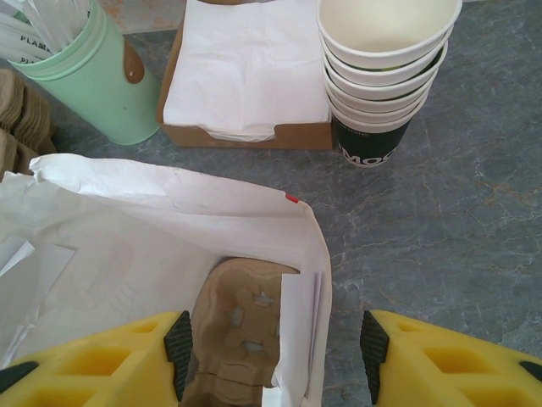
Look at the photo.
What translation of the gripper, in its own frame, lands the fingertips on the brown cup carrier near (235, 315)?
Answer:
left 3.9 cm / down 17.7 cm / forward 18.0 cm
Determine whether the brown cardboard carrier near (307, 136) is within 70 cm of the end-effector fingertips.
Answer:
yes
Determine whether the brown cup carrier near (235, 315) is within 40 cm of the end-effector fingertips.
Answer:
yes
